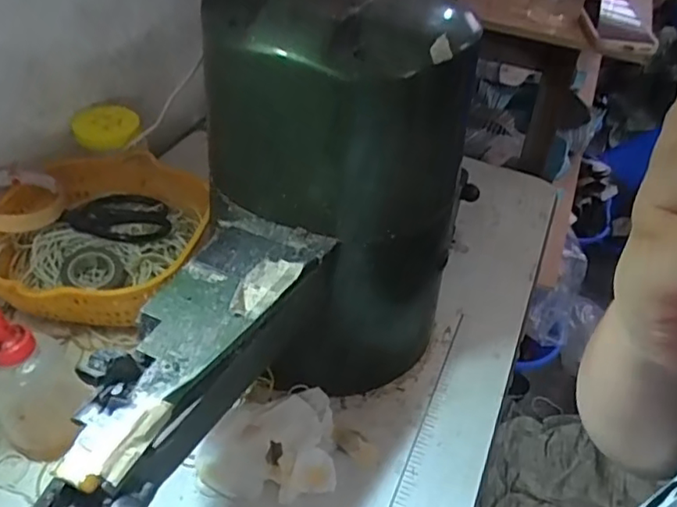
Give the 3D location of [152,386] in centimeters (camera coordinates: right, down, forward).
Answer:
(-10.2, 7.3, 33.6)

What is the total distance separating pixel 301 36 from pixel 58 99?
0.408 m

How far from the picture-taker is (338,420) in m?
0.538

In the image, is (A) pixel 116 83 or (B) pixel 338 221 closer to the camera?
(B) pixel 338 221

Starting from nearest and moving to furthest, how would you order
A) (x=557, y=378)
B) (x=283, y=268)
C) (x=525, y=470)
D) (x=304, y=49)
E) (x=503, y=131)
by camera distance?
(x=304, y=49)
(x=283, y=268)
(x=503, y=131)
(x=525, y=470)
(x=557, y=378)

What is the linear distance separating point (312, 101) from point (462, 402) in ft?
1.089

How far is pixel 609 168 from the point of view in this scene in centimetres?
176.1

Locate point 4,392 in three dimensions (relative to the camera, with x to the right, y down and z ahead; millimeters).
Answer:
(-240, 101, 446)

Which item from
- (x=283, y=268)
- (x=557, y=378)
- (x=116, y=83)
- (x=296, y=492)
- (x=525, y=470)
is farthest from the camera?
(x=557, y=378)

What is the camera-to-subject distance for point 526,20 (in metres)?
0.763

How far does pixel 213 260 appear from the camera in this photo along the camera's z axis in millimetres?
414

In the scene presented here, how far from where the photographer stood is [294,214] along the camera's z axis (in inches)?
17.10

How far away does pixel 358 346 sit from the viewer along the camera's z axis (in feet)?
1.895

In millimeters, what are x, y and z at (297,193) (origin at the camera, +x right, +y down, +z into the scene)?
(-28, -43, 422)

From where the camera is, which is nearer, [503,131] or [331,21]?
[331,21]

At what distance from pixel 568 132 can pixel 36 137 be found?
3.523 ft

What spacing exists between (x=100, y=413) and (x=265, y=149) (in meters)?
0.193

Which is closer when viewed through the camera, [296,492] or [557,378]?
[296,492]

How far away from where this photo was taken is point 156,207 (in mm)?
663

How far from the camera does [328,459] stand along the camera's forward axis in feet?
1.636

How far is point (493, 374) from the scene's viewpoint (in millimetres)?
595

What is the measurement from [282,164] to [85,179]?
35.9 centimetres

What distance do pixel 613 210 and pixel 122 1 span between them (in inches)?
56.70
